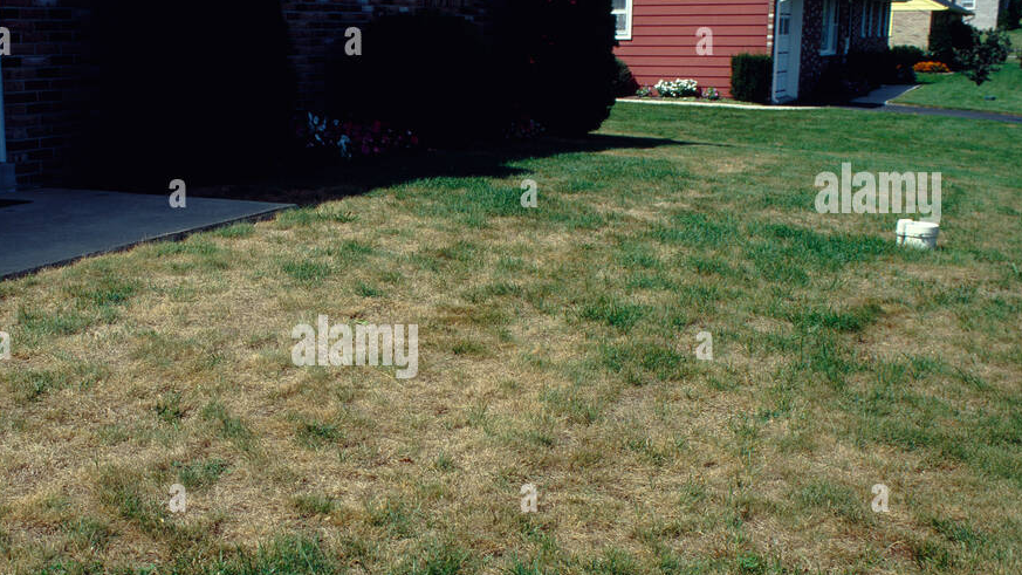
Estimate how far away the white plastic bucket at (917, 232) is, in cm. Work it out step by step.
Endpoints: (895, 234), (939, 234)
True size: about 33.8 cm
Apparent size = 939 - 895 = 44 px
Focal length: about 1180 px
Depth = focal length * true size / apparent size = 1180 * 33.8 / 44 = 906.5 cm
